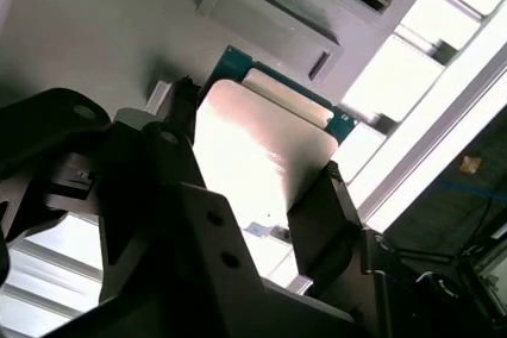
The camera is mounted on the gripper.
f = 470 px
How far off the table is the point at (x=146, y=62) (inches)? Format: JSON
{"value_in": 0.0}
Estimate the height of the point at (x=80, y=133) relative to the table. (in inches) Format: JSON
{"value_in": 4.0}
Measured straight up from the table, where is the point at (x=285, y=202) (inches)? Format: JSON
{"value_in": 2.9}
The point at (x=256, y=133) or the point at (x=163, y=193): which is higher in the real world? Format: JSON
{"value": "point at (x=163, y=193)"}
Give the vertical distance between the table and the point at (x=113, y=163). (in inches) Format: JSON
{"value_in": 4.1}
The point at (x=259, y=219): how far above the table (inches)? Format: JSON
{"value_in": 2.9}
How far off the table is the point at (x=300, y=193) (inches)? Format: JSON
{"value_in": 2.8}
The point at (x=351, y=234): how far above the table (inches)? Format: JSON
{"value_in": 3.8}
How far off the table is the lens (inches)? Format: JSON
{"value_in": 7.6}
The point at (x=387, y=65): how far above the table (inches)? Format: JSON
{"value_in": 0.0}
